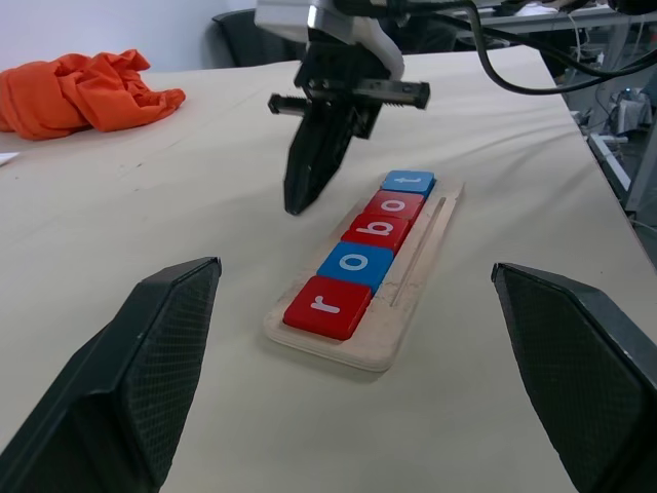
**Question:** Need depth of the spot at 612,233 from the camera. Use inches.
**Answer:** Approximately 8.8 inches

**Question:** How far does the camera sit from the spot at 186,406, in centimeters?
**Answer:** Approximately 7.6 centimeters

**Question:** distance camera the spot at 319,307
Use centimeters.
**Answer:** Approximately 17.9 centimeters

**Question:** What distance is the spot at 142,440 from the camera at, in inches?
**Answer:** Approximately 2.4 inches

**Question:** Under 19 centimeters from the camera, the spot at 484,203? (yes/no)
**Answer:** No

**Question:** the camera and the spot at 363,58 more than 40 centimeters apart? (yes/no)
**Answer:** No

